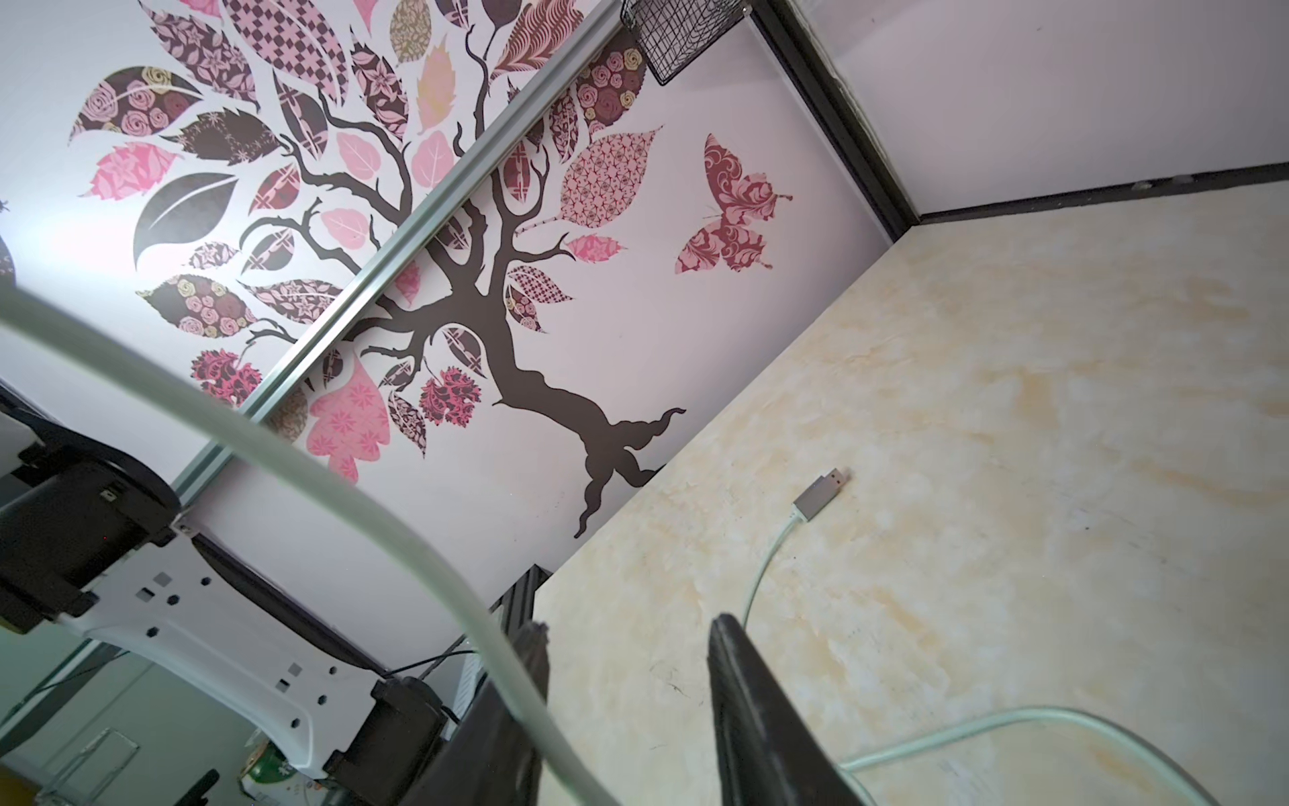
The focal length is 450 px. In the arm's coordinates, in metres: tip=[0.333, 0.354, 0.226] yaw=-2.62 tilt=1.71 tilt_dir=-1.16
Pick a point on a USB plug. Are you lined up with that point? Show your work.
USB plug: pixel (824, 492)
Going straight down, the gripper lands: below the image
Gap right in the image ≈ 0.058 m
Gap up in the image ≈ 0.256 m
Image right, in the arm's axes = (cos(yaw), sin(yaw)) = (cos(-2.62), sin(-2.62)) = (-0.867, -0.498)
Image up, in the arm's axes = (-sin(yaw), cos(yaw)) = (0.498, -0.867)
Move = gap right × image right + gap up × image up = 0.058 × (-0.867, -0.498) + 0.256 × (0.498, -0.867) = (0.077, -0.251) m
Goal = tip + move = (0.333, 0.354) + (0.077, -0.251) = (0.410, 0.103) m
Length of the move = √(0.077² + (-0.251)²) = 0.263 m
Lined up (within 0.02 m)? 0.263 ≥ 0.02, so no
